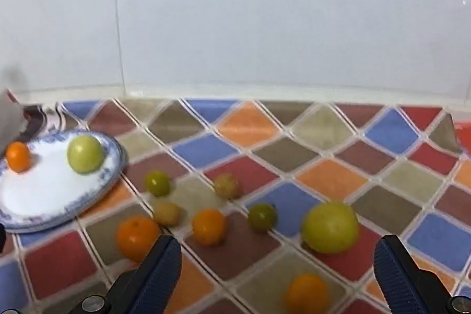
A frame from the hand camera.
Prompt: If a person has spotted the big yellow-green fruit at <329, 225>, is looking rightward in the picture the right advice for finding the smaller orange at <210, 223>? Return JSON.
Response: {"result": "no"}

Prompt: With x growing to the right, is centre_x minus the big yellow-green fruit at <329, 225>'s x greater than zero? Return JSON.
Response: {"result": "no"}

Prompt: Which half of the photo should I crop off to keep the part of the blue-rimmed plate at <42, 197>, right or left? Return JSON.
Response: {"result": "right"}

